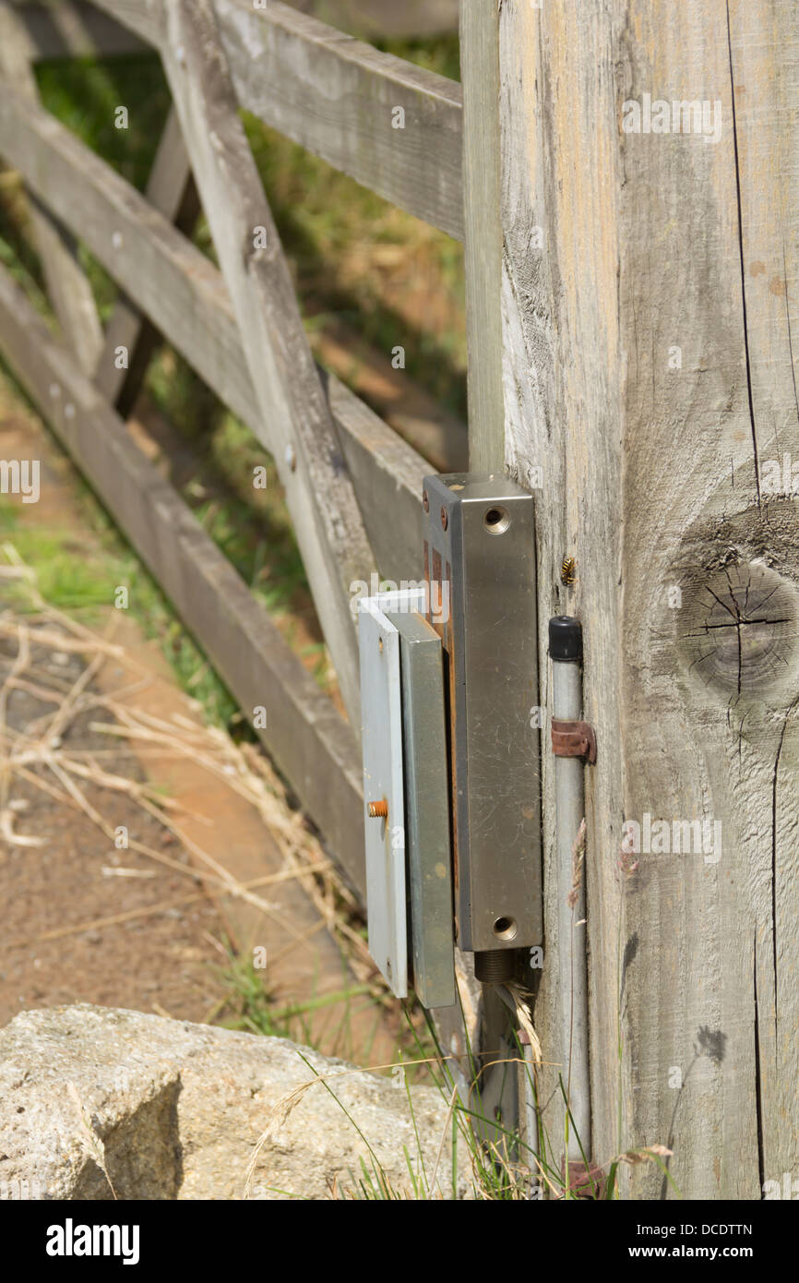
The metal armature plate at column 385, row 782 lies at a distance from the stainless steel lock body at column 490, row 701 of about 3.5 inches.
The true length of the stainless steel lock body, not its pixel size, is 9.0 inches.
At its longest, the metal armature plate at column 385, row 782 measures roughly 8.1 inches.
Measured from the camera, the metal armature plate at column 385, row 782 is 41.4 inches away.
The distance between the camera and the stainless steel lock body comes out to 39.0 inches.
